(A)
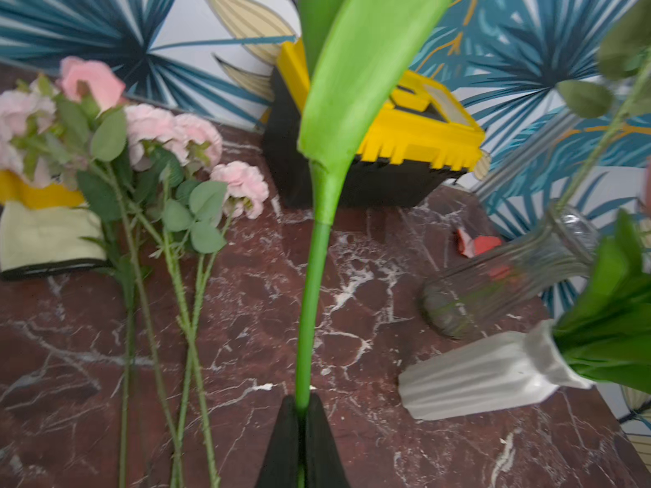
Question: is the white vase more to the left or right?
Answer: right

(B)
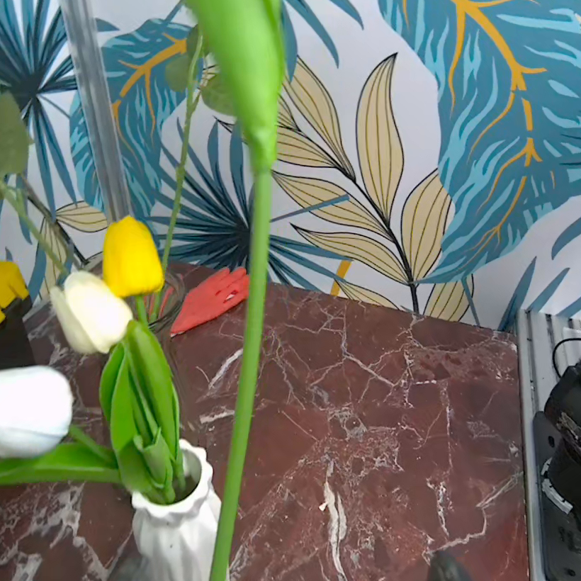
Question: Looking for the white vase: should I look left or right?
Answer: left

